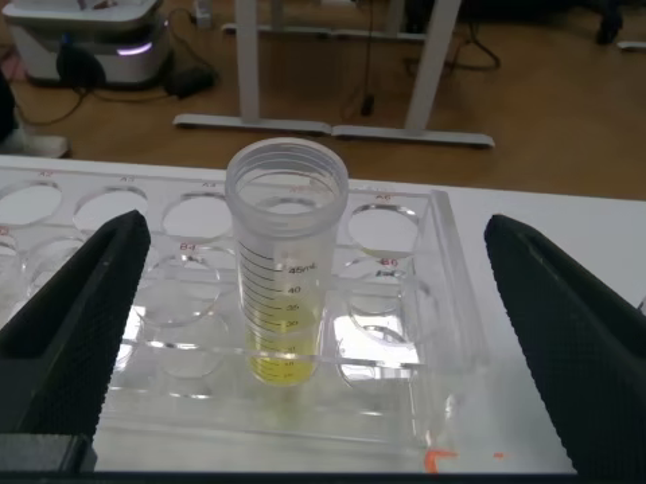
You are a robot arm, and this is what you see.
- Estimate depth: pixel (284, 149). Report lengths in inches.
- Pixel (284, 149) sits about 4.5 in away.
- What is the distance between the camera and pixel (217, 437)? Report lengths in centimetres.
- It's 17.8 cm away.
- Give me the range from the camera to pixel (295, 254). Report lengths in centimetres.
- I'd say 10.9 cm.
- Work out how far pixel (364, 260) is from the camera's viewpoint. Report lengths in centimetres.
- The depth is 16.3 cm.
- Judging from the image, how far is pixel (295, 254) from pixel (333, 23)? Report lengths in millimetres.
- Around 2634 mm.
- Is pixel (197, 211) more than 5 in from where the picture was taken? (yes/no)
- Yes
